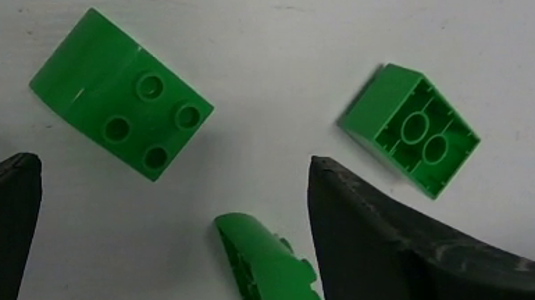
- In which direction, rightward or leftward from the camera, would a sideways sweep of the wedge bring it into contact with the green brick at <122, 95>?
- leftward
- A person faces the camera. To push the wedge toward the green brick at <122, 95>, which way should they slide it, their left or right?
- right
